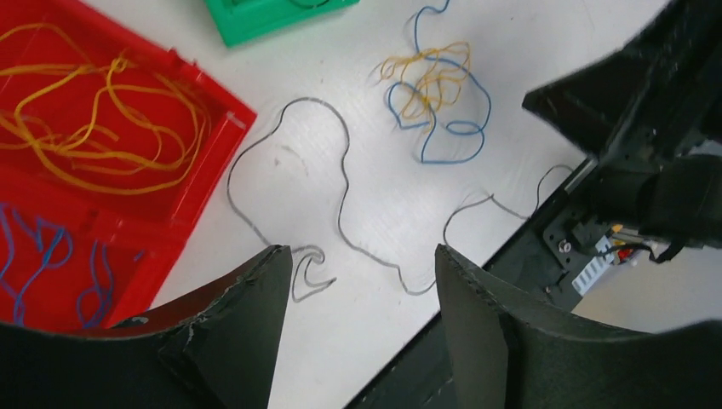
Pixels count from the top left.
If I poke the smaller green plastic bin at <247, 19> on its right side, will it slide toward the centre of the photo?
(1) no
(2) yes
Answer:
1
Would a gripper nudging the smaller green plastic bin at <247, 19> straight to the image's vertical midline push it right or left?
(1) right
(2) left
Answer:
1
